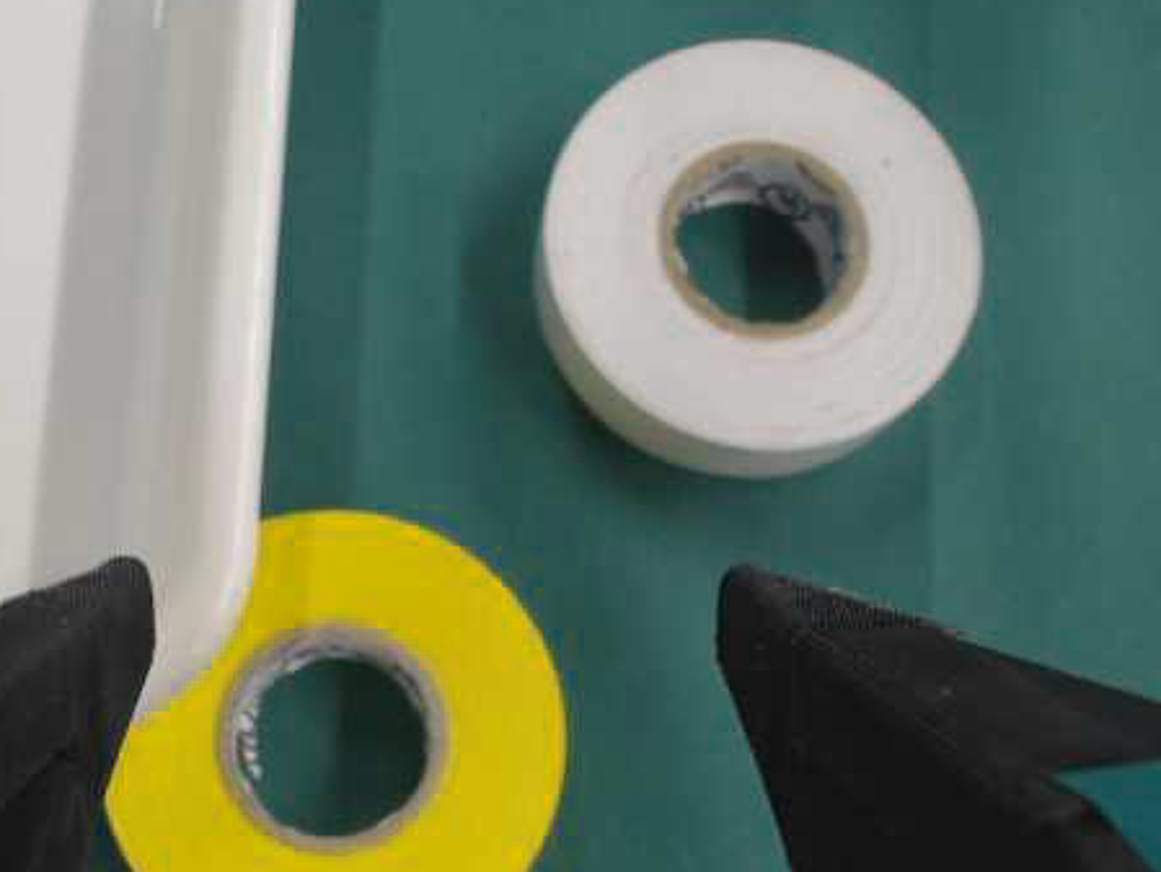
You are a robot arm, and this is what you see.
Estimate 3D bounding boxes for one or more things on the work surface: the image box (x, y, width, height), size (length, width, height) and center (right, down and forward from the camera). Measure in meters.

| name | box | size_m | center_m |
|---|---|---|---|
| white tape roll | [535, 41, 448, 435] | [0.076, 0.074, 0.020] | [0.028, -0.030, 0.299] |

